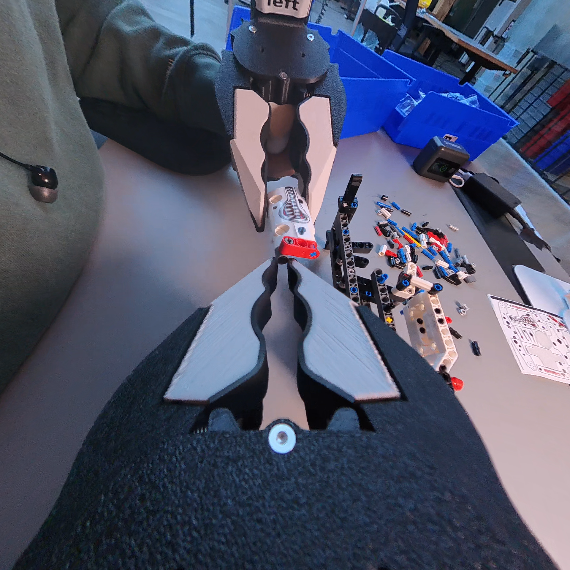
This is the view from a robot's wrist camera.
Depth comparison of point (325, 325) and point (38, 210): the farther is point (38, 210).
The straight-line distance between point (37, 213) and point (38, 210) is 0.2 cm.
From the camera's viewpoint, the farther of point (37, 213) and point (369, 84) is point (369, 84).
Out of point (76, 185) and point (372, 45), the one further from the camera is point (372, 45).
The distance from the camera to point (439, 259) comes out to 34.5 cm.
Taking depth into account, point (439, 259) and point (372, 45) are 271.3 cm apart.
Between point (325, 325) and point (76, 185), the distance is 23.0 cm.
